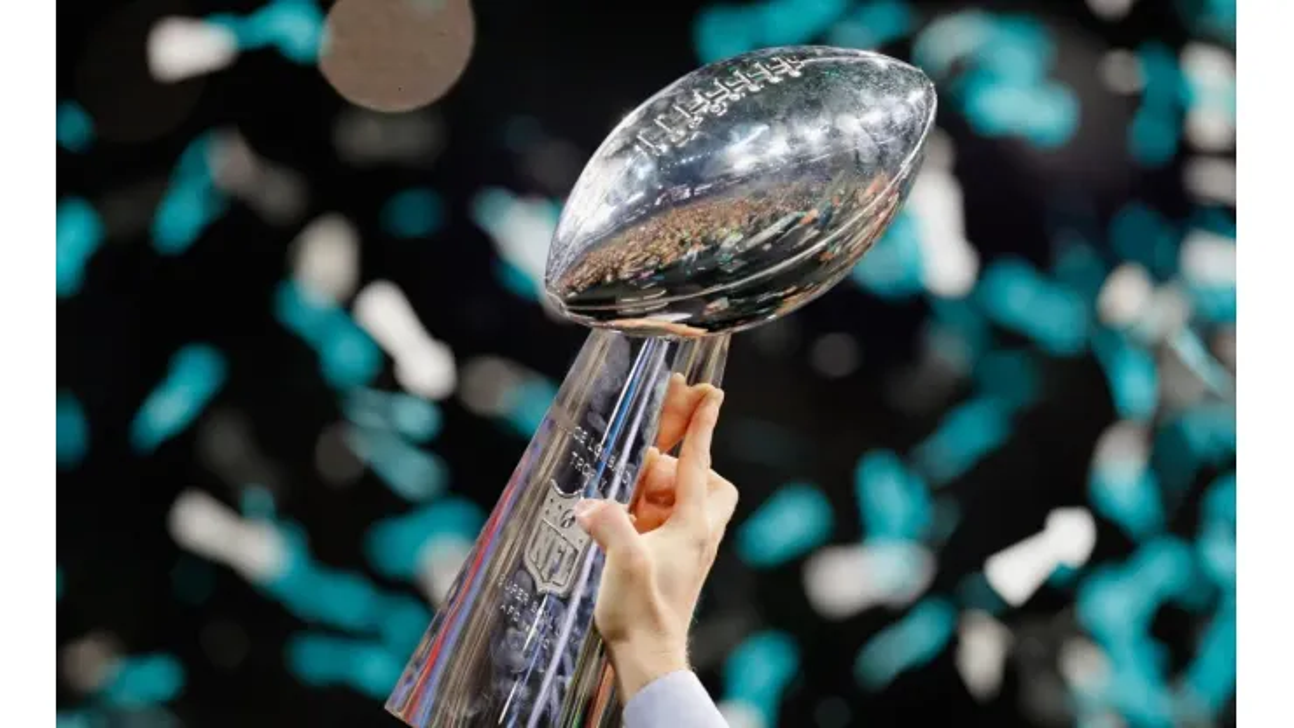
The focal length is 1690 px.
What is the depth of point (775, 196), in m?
1.045
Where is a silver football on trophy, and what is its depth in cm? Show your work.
Pixel: (738, 191)
Endpoints: (549, 300), (931, 83)
Apparent span = sqrt((931 - 549)^2 + (300 - 83)^2) = 439 px
True span ≈ 27.5 cm
Depth = focal length * true span / apparent span = 1690 * 27.5 / 439 = 105.9 cm
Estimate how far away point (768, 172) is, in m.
1.046
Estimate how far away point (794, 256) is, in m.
1.059
